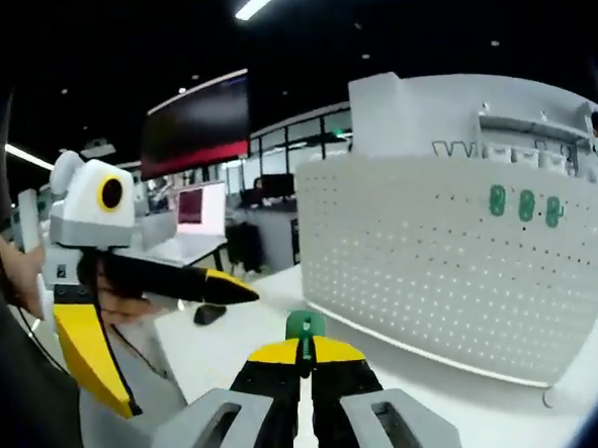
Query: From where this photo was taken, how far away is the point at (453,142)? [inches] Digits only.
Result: 77.1
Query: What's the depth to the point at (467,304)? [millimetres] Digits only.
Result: 252
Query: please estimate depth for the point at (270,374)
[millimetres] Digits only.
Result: 66
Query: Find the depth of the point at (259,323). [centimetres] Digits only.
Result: 48.3
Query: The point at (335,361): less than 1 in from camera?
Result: no
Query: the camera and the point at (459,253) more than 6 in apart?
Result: yes
